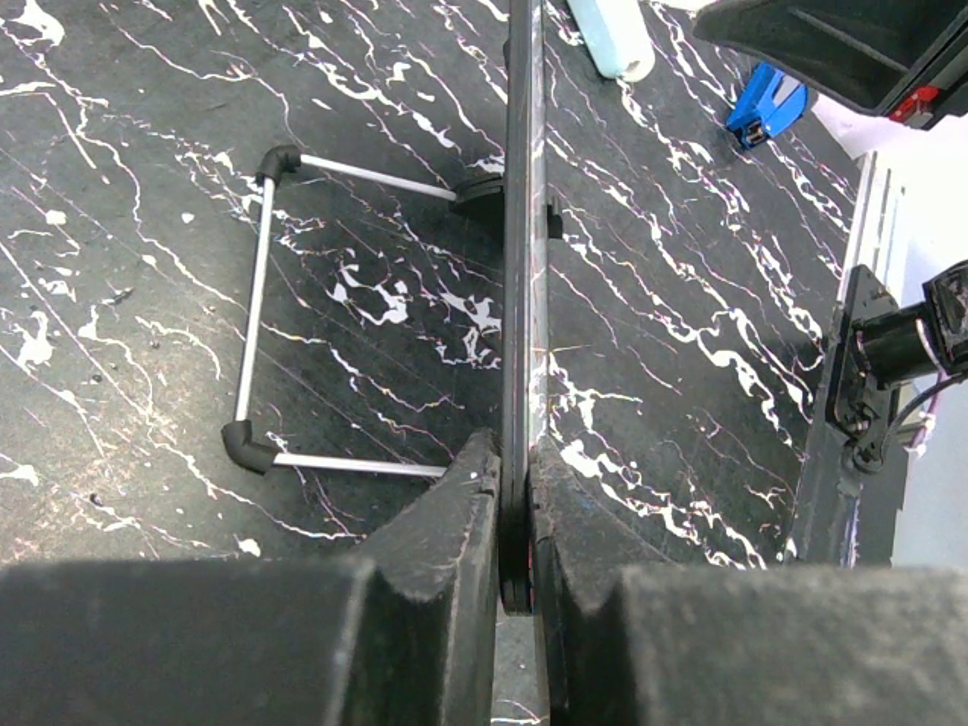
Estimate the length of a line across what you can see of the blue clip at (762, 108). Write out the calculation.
Real span ≈ 5.3 cm
Opposite edges: (740, 97), (790, 124)
Span in pixels = √((790 − 740)² + (124 − 97)²) = 57 px
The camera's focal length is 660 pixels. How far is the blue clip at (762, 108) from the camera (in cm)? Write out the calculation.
Distance from the camera = focal length × real span / span in pixels = 660 × 5.3 / 57 = 61.4 cm
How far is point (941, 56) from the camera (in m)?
0.22
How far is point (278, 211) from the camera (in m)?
0.31
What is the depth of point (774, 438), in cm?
48.9
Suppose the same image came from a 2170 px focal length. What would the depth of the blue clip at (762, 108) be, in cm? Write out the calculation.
Distance from the camera = focal length × real span / span in pixels = 2170 × 5.3 / 57 = 201.8 cm
